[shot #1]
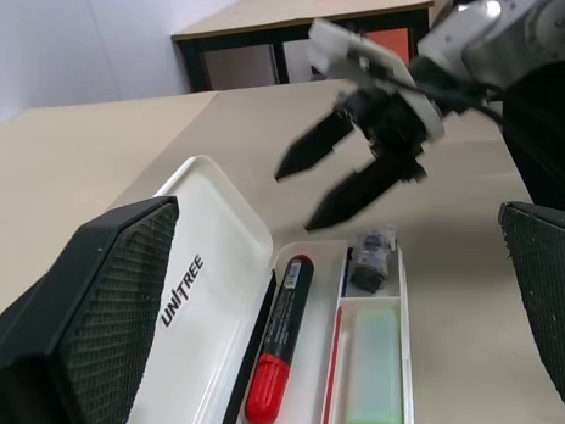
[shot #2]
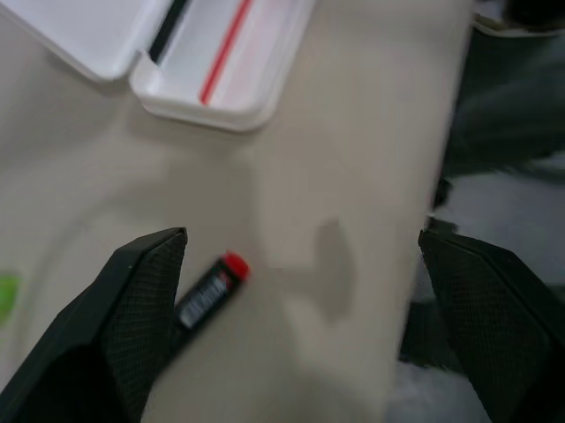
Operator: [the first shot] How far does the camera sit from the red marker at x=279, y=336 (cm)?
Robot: 25.9 centimeters.
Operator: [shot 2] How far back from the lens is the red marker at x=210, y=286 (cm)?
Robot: 15.9 centimeters.
